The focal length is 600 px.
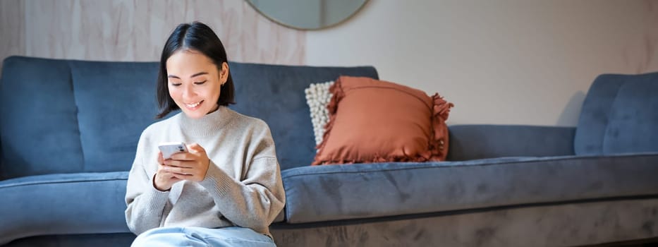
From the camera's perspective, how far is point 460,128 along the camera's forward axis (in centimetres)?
265

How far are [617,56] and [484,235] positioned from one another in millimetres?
2069

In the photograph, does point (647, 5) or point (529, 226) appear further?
point (647, 5)

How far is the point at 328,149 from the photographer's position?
87.3 inches

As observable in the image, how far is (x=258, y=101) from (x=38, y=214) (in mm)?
953

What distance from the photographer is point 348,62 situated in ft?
9.36

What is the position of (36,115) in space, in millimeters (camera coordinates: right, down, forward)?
(-986, -27, 2037)

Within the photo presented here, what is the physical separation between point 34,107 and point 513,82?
230 centimetres

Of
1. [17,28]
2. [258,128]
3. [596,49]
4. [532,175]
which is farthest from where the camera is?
[596,49]

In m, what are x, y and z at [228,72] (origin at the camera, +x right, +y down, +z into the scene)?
(-0.22, -0.11, 1.30)

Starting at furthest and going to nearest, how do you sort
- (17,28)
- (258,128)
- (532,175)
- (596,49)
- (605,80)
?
(596,49) > (605,80) > (17,28) > (532,175) > (258,128)

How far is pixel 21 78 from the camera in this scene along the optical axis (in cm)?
207

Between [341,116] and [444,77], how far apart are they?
37.2 inches

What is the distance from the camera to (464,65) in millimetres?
3078

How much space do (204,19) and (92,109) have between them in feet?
2.29

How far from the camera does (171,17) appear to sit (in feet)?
8.36

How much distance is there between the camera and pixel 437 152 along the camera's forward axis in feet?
7.65

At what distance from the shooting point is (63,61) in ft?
7.10

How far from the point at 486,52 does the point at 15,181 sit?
2299 mm

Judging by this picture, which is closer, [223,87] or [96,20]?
[223,87]

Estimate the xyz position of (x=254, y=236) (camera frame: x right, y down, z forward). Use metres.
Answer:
(-0.14, 0.22, 1.16)

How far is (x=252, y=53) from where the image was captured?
8.85 ft

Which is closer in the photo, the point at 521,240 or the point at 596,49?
the point at 521,240
